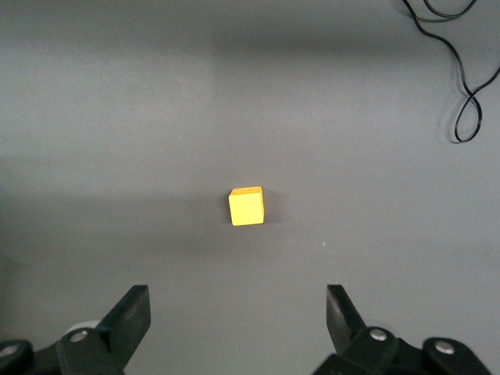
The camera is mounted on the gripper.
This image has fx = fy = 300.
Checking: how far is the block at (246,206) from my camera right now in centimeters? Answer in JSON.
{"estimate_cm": 47.9}
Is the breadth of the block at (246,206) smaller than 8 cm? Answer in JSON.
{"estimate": true}
